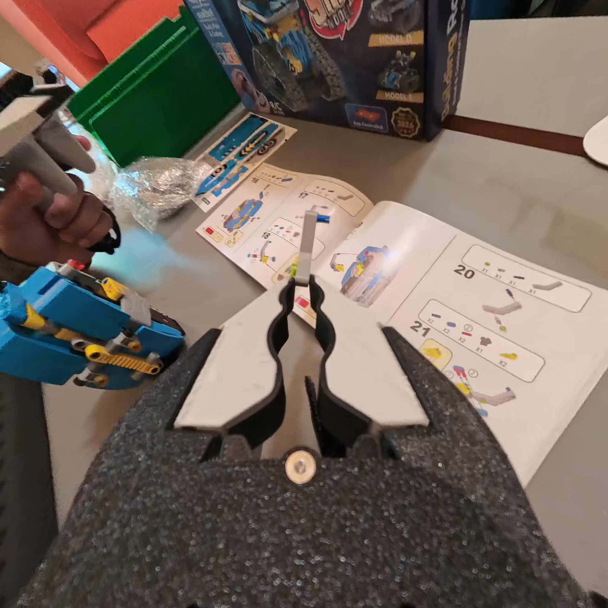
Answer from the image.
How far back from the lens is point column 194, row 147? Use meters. 0.428
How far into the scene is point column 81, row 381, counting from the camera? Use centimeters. 17.4
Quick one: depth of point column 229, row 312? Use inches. 9.8
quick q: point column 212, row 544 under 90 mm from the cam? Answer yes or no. yes
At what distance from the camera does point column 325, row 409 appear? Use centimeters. 7.4
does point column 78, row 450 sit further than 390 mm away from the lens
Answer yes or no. no
